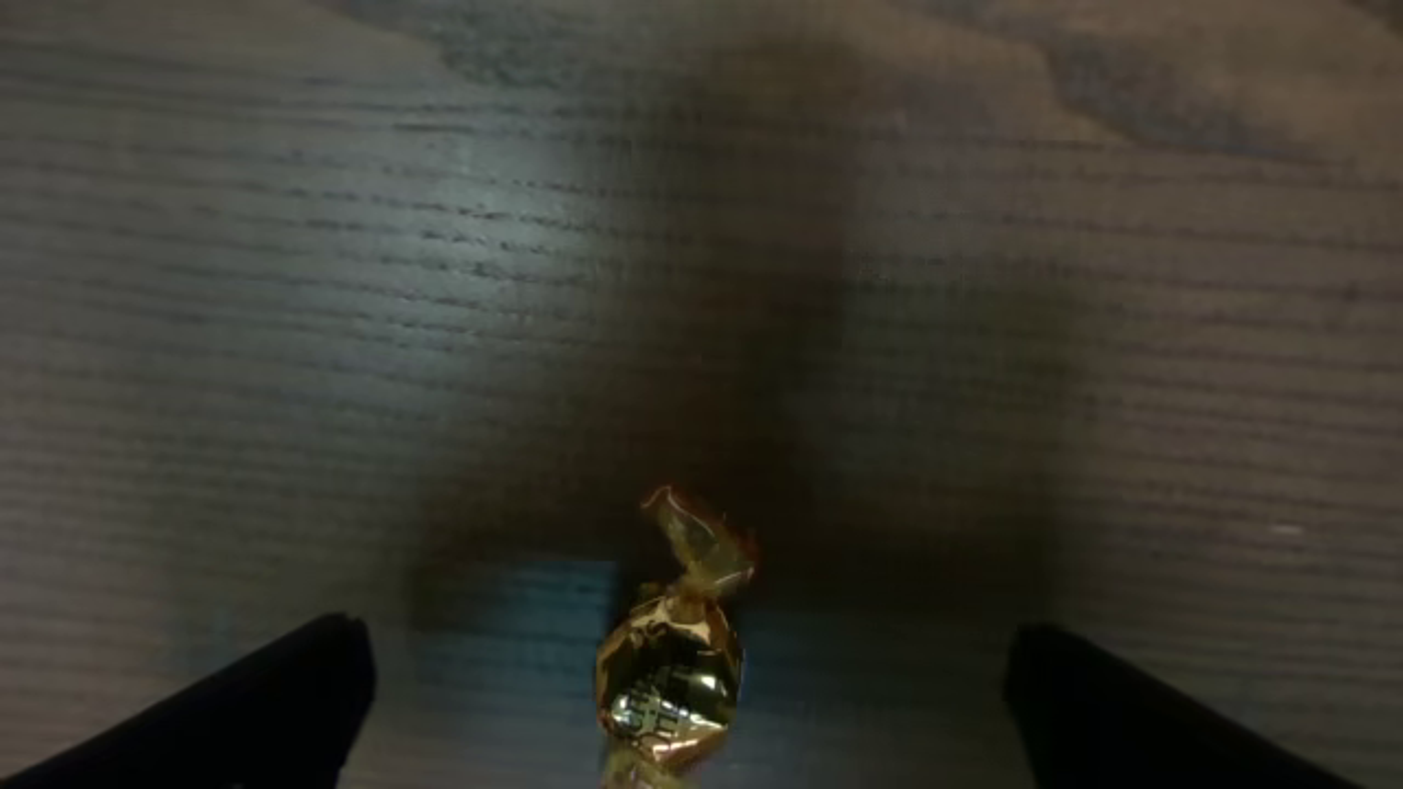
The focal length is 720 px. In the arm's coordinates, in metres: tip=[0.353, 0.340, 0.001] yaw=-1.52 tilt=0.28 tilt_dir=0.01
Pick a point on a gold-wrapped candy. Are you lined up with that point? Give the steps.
Gold-wrapped candy: pixel (669, 656)
Where the gripper would land: (699, 621)
Gap right in the picture: about -0.003 m
Gap up in the picture: about -0.004 m
Picture right, in the arm's axes = (cos(yaw), sin(yaw)) = (cos(-1.52), sin(-1.52)) = (0.051, -0.999)
Picture up, in the arm's axes = (-sin(yaw), cos(yaw)) = (0.999, 0.051)
Move = gap right * picture right + gap up * picture up = -0.003 * (0.051, -0.999) + (-0.004) * (0.999, 0.051) = (-0.004, 0.003) m
Target = tip + move = (0.353, 0.340) + (-0.004, 0.003) = (0.349, 0.343) m
Distance to move = sqrt((-0.004)^2 + 0.003^2) = 0.005 m
Lined up (within 0.02 m)? 0.005 < 0.02, so yes
